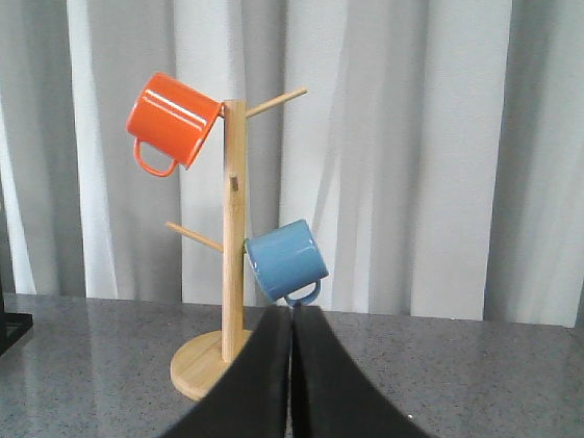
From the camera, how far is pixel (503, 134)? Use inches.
Around 25.0 in

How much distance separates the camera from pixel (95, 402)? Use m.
Around 0.503 m

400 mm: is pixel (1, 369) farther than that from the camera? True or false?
True

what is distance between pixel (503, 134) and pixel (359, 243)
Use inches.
Around 8.8 in

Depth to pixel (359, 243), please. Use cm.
Around 68.1 cm

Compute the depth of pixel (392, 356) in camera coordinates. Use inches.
Around 23.8 in

